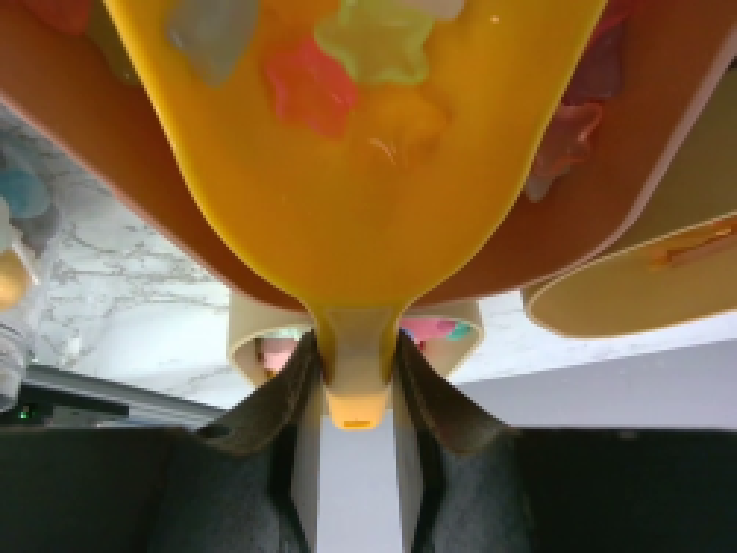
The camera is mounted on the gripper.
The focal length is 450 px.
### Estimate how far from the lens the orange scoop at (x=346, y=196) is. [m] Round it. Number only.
0.09

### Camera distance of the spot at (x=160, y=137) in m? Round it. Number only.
0.09

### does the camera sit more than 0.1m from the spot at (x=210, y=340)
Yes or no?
Yes.

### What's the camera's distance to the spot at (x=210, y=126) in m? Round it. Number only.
0.07

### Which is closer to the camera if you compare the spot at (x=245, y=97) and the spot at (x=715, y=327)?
spot at (x=245, y=97)

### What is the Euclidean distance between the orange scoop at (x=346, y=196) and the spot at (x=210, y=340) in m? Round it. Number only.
0.22

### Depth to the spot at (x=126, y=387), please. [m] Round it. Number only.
0.37

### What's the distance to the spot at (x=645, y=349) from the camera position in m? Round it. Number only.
0.42

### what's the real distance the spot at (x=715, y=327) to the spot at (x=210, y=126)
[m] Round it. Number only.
0.44

